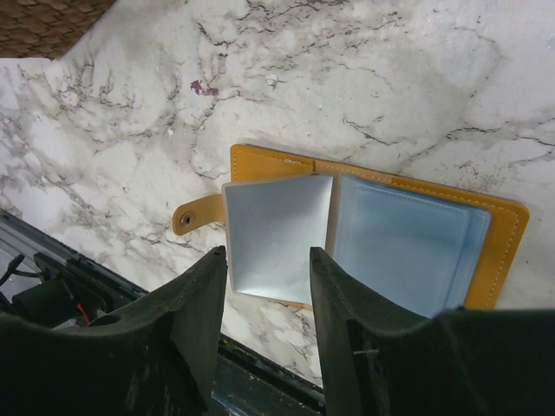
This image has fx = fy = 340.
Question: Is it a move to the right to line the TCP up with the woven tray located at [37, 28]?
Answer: No.

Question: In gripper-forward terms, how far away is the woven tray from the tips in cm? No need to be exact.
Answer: Roughly 18 centimeters ahead of the tips.

